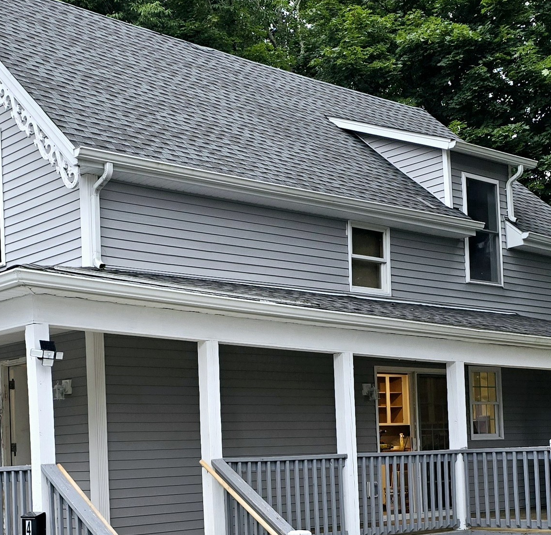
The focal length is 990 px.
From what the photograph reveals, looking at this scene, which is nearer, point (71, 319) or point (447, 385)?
point (71, 319)

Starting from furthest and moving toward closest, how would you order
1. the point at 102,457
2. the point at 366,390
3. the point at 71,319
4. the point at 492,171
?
the point at 492,171, the point at 366,390, the point at 102,457, the point at 71,319

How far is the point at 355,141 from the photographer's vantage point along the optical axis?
17.4 m

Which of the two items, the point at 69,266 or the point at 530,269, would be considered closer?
the point at 69,266

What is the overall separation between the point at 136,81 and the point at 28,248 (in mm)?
3539

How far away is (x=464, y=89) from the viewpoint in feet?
80.3

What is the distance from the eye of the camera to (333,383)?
13938 millimetres

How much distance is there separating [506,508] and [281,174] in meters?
5.32

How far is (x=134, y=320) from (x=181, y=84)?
6821mm

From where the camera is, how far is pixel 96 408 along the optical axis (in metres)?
11.1

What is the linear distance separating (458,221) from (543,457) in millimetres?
5190

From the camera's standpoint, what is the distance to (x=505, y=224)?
56.7 feet

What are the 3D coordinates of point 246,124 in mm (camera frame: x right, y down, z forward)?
(-444, -2111, 15106)

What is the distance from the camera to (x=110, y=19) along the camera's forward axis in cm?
1649

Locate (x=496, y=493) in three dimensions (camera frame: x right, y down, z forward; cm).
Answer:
(255, 260, 1141)

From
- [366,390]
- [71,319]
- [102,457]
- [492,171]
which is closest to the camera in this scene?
[71,319]

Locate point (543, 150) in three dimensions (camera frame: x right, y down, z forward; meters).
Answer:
(6.25, -2.69, 24.14)

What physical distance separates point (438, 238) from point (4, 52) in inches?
286

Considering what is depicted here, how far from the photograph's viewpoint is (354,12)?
1010 inches

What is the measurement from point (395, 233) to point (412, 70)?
10828mm

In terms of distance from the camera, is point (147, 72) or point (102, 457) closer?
point (102, 457)

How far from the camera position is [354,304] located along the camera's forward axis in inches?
503

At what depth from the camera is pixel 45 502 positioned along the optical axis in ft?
27.2
